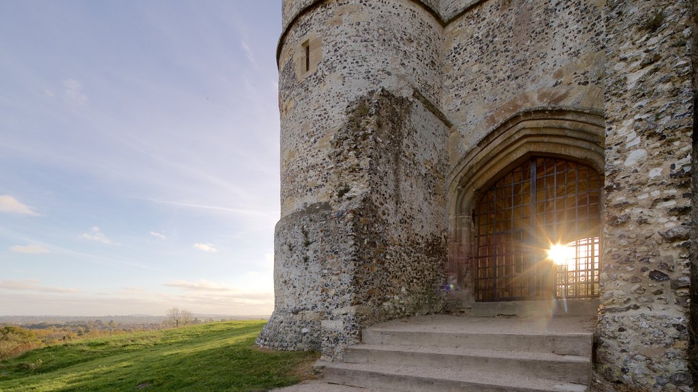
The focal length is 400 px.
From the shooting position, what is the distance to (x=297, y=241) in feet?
31.4

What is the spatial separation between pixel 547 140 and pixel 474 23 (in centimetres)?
402

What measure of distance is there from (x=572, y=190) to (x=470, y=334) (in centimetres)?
550

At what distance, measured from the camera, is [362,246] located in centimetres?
791

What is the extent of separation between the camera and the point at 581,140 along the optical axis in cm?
906

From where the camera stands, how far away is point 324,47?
34.1 ft

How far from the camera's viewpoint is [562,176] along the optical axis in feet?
32.2

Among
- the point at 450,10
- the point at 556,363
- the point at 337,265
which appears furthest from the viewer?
the point at 450,10

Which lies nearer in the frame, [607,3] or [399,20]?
[607,3]

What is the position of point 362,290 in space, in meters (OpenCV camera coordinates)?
(0.27, 1.84, 7.75)

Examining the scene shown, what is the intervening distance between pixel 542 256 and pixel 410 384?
5.80m

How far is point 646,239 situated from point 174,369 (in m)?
9.12

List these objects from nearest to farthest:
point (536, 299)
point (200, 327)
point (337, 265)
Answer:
point (337, 265) → point (536, 299) → point (200, 327)

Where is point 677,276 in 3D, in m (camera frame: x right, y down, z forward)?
(4.29, 1.05, 5.20)

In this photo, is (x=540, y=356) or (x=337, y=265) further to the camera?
(x=337, y=265)

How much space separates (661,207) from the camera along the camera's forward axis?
5461 mm

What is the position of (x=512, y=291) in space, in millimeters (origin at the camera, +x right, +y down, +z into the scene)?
(4171, 2447, 10172)

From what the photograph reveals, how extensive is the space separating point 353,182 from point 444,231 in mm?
3605

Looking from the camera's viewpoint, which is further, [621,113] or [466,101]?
[466,101]

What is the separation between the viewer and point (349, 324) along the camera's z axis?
7.44m

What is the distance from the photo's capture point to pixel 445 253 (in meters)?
10.7

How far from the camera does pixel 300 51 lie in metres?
11.0

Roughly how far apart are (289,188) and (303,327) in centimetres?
355
